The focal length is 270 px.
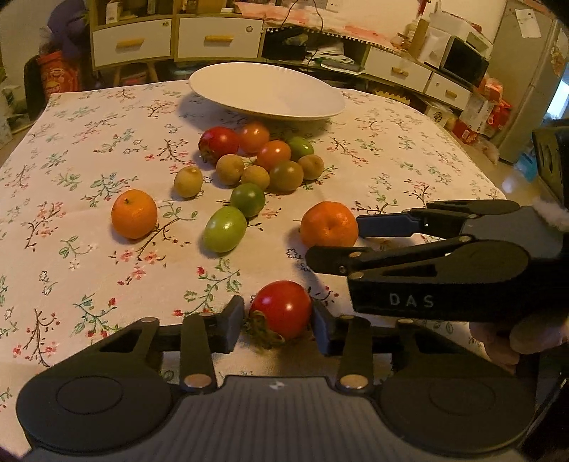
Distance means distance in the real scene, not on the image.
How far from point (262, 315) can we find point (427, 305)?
0.079 m

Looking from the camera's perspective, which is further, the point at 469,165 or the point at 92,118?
the point at 469,165

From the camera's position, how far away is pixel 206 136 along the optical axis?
22.5 centimetres

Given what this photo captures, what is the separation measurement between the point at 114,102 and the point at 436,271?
17.06 inches

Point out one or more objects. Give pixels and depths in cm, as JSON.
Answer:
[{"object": "red tomato", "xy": [281, 308], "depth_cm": 13.0}, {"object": "white plate", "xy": [266, 95], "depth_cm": 35.0}]

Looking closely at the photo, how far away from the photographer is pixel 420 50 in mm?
1026

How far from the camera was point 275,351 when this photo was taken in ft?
0.491

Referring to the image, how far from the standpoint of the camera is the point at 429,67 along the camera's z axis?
3.588 feet

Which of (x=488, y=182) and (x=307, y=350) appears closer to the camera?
(x=307, y=350)

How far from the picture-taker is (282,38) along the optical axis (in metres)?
0.902

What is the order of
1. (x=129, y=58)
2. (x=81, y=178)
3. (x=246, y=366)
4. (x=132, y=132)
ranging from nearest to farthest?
(x=246, y=366) → (x=81, y=178) → (x=132, y=132) → (x=129, y=58)

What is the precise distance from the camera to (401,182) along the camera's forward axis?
279 millimetres

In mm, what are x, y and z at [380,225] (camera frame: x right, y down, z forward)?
(80, -14, 193)

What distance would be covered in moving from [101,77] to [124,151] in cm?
114.3

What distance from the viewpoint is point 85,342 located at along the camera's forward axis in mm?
125

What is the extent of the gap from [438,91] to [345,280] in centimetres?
170.8

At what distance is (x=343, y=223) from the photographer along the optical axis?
0.179 metres

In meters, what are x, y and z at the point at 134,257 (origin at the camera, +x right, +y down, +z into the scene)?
(-0.101, 0.010, 0.171)
